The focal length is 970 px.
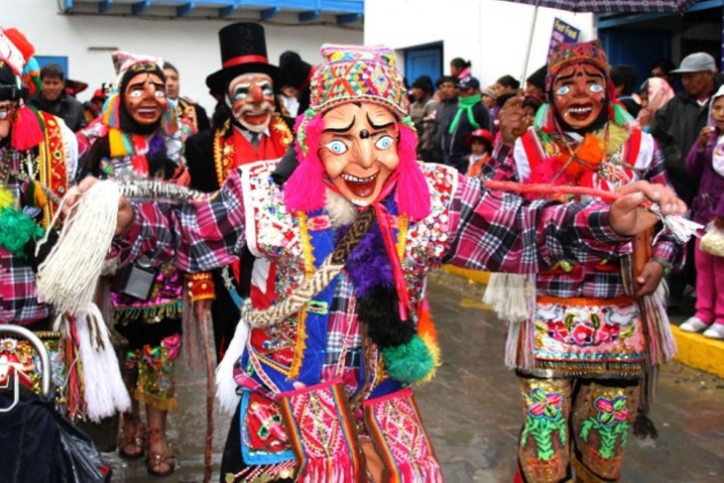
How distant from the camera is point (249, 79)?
492 cm

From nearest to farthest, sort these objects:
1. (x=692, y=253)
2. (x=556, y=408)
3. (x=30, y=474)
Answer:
(x=30, y=474) → (x=556, y=408) → (x=692, y=253)

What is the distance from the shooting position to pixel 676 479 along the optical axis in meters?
4.67

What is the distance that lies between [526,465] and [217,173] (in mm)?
2073

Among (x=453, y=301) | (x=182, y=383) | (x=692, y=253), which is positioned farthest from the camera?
(x=453, y=301)

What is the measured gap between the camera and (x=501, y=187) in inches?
119

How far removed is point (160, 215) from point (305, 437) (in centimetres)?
77

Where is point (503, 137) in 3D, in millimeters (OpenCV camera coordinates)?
(685, -505, 4703)

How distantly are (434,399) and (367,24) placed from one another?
429 inches

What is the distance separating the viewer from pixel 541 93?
20.8ft

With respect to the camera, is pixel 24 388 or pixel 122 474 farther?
pixel 122 474

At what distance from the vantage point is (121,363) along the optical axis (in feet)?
16.3

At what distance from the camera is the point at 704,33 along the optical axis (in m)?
10.2

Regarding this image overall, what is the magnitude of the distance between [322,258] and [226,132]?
2.35 m

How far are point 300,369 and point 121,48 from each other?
19.7 meters

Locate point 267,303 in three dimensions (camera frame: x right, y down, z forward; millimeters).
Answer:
(-280, 184, 2865)

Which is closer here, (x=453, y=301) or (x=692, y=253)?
(x=692, y=253)

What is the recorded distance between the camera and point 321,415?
108 inches

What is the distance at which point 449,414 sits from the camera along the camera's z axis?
568cm

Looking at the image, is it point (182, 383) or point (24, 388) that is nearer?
point (24, 388)

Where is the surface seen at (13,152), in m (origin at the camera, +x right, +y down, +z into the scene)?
(-1.31, -0.33, 3.64)

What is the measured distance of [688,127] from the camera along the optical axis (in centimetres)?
748

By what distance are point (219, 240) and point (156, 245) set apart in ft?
0.60
